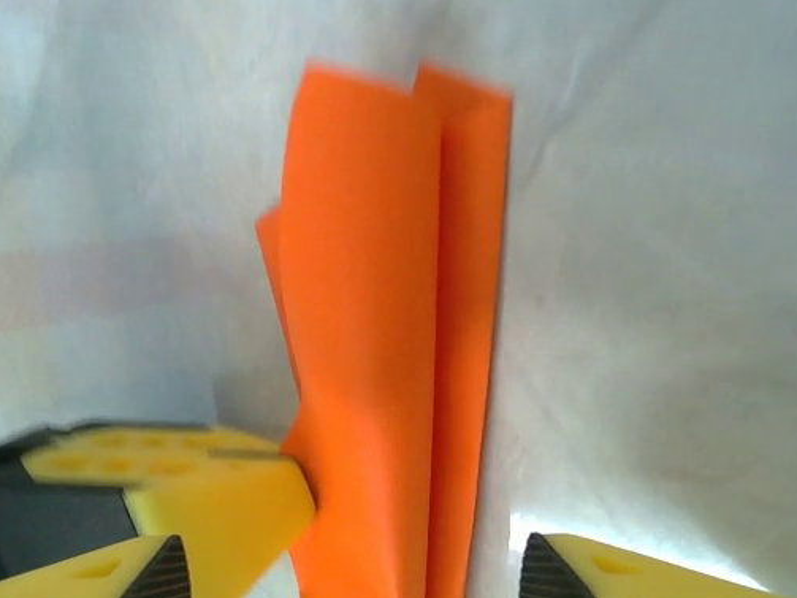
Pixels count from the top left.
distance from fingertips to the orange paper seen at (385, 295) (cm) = 4.6
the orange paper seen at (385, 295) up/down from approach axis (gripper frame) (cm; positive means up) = 2.9
